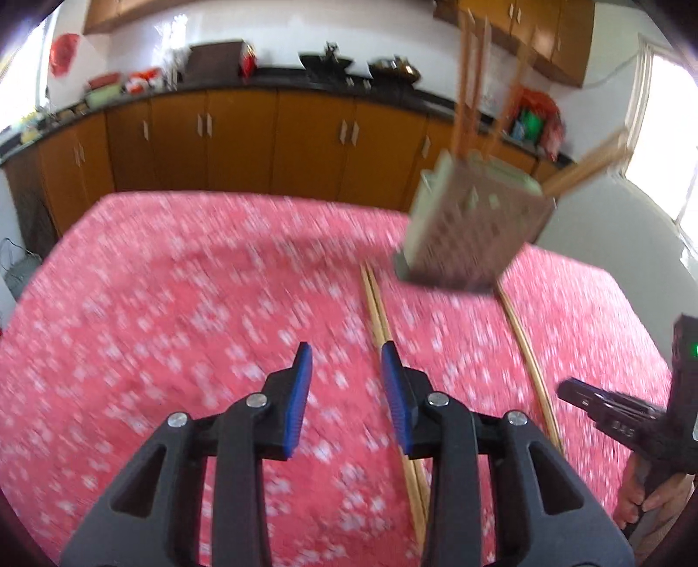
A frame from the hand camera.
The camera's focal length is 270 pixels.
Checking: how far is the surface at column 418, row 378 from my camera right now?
0.091 metres
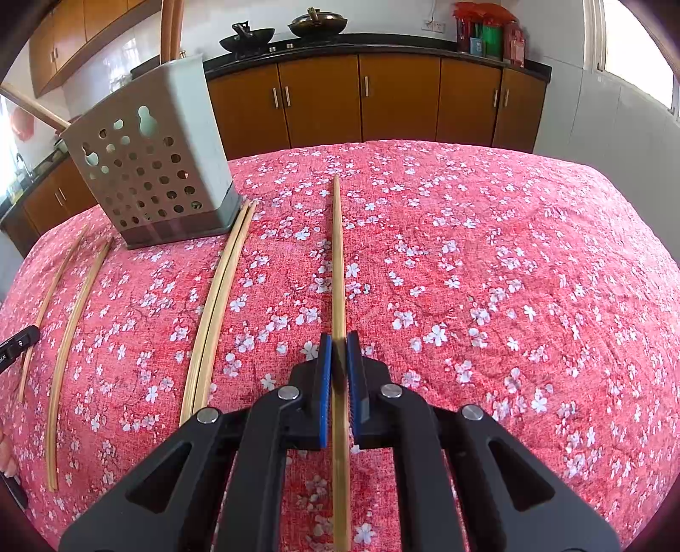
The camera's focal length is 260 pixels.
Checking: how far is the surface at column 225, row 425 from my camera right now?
0.060 metres
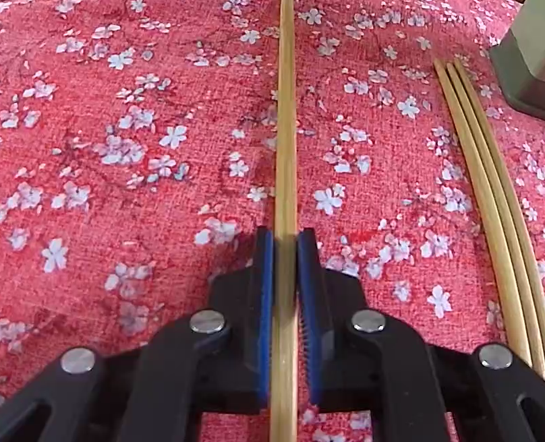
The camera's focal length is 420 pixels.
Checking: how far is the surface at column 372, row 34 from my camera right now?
0.192 metres
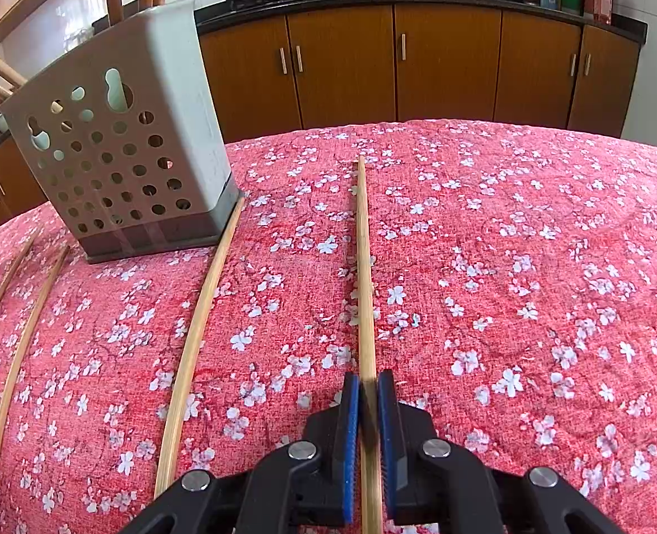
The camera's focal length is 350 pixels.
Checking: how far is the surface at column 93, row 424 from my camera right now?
0.120 metres
